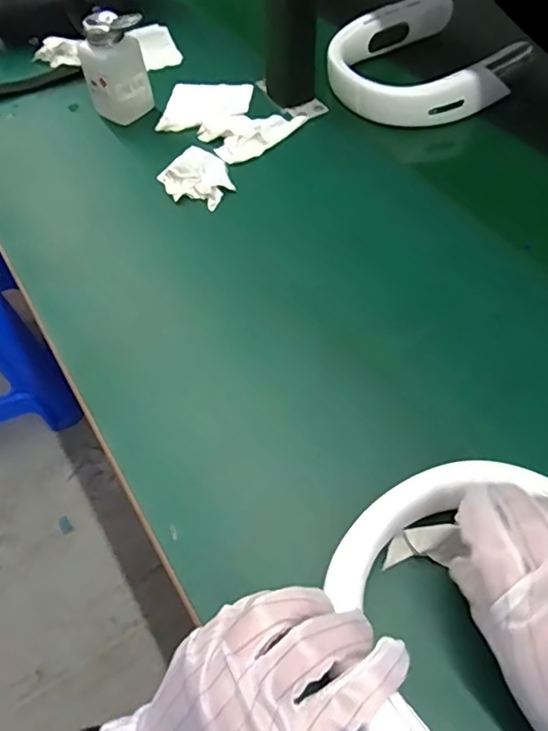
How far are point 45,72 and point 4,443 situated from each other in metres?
0.80

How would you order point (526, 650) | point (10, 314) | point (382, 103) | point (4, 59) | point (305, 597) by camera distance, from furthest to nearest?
1. point (10, 314)
2. point (4, 59)
3. point (382, 103)
4. point (305, 597)
5. point (526, 650)

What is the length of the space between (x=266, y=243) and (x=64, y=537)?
2.737ft

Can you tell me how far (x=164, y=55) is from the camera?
0.71 metres

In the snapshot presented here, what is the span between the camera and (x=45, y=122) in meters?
0.65

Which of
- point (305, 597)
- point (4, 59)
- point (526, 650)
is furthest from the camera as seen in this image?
point (4, 59)

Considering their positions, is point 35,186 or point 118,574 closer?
point 35,186

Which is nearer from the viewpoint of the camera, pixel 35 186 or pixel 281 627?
pixel 281 627

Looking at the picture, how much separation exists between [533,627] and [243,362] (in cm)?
43.4

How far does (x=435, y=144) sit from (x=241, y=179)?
0.824ft

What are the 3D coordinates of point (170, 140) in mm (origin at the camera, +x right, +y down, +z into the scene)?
(-116, -252, 613)

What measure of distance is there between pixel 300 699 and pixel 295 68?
1.950ft

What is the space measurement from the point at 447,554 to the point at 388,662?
0.315ft

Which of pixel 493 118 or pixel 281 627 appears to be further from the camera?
pixel 493 118

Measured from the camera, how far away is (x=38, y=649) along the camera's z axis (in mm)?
1004

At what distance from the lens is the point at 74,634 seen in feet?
3.34

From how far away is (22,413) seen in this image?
119.0 centimetres

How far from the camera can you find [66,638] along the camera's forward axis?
101.4 cm

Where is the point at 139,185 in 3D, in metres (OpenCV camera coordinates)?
(-0.139, -0.185, 0.566)

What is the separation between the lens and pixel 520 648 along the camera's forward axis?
9.98 inches

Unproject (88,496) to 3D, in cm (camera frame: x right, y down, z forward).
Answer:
(-39.3, 27.8, 117.6)

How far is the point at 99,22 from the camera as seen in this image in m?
0.56

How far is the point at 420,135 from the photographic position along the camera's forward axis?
25.80 inches
